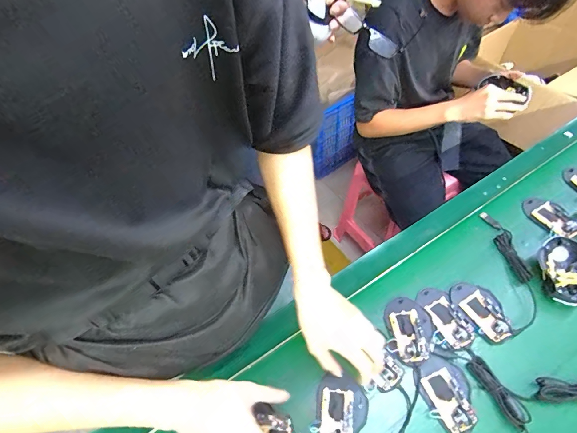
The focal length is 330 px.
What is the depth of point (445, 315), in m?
0.542
